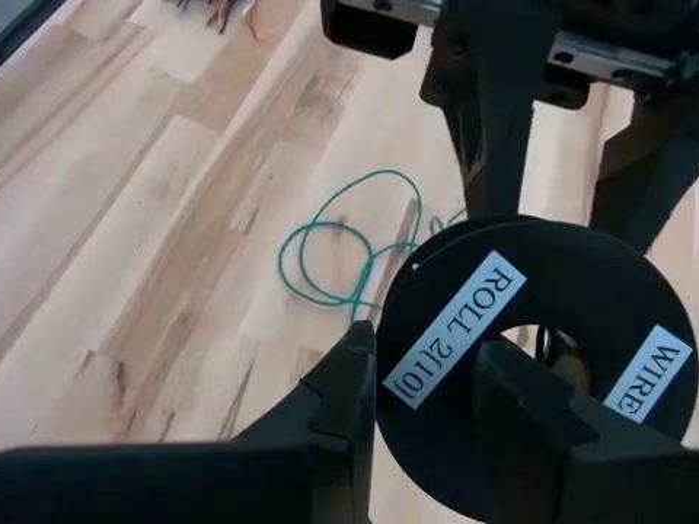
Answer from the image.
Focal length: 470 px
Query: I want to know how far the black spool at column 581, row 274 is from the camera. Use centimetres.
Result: Estimated at 10 cm.
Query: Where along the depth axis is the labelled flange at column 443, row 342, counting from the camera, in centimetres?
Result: Roughly 10 cm.
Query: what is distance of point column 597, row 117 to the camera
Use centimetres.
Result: 53 cm.
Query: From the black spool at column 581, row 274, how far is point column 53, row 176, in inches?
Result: Best guess: 16 in.
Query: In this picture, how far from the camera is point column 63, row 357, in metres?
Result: Close to 0.34 m.
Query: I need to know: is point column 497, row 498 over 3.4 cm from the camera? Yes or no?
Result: yes
